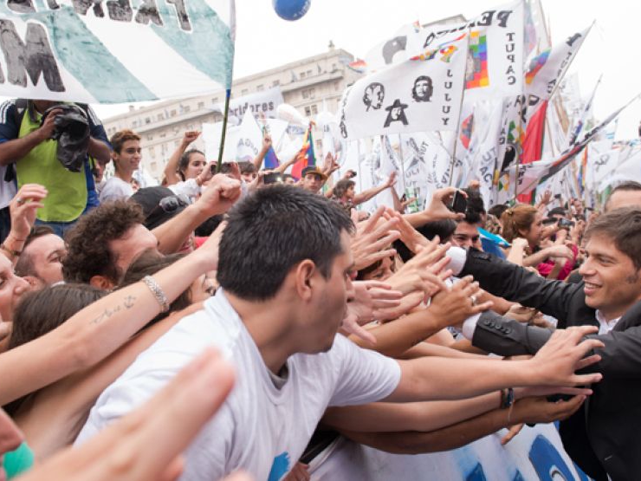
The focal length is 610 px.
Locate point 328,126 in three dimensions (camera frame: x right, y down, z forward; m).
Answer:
(0.21, -2.92, 15.68)

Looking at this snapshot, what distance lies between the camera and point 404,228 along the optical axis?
327 centimetres

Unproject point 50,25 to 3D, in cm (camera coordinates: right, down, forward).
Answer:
(-150, -119, 341)

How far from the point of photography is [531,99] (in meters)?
9.20

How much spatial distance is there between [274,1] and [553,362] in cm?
478

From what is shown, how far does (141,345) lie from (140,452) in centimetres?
123

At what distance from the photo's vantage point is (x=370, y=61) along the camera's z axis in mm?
11151

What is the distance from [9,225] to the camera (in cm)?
431

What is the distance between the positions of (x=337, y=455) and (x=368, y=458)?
172 mm

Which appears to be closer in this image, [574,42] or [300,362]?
[300,362]

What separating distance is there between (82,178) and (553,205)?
902 inches

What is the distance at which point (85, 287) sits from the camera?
210 centimetres

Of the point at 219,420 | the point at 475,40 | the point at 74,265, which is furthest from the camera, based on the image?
the point at 475,40

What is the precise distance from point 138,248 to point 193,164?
10.5 ft

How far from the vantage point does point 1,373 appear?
5.21 ft

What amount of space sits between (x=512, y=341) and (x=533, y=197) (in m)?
10.9

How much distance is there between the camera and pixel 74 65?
3437mm

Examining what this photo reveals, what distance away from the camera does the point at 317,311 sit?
66.6 inches

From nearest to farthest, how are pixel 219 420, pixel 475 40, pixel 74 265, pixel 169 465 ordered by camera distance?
pixel 169 465, pixel 219 420, pixel 74 265, pixel 475 40

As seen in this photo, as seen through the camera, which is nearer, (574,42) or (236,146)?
(574,42)

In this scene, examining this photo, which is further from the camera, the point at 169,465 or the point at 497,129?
the point at 497,129

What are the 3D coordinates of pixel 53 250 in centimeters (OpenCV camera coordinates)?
(-143, 6, 328)

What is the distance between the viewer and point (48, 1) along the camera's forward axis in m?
3.42
